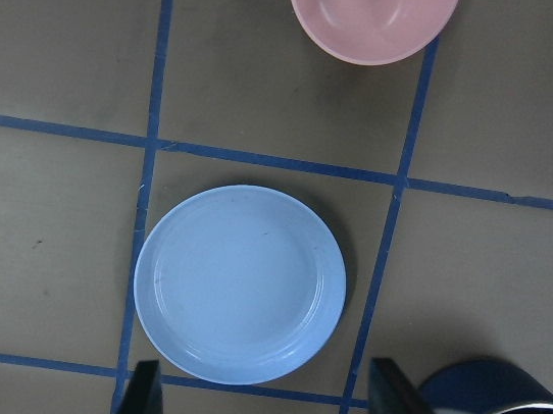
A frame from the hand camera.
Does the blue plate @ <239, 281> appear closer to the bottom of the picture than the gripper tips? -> no
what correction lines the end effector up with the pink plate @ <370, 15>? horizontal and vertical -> 4.3 in to the right, then 7.7 in up
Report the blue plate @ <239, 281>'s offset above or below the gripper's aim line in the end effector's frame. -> 1.8 in down
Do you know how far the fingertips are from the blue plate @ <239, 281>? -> approx. 11.9 in
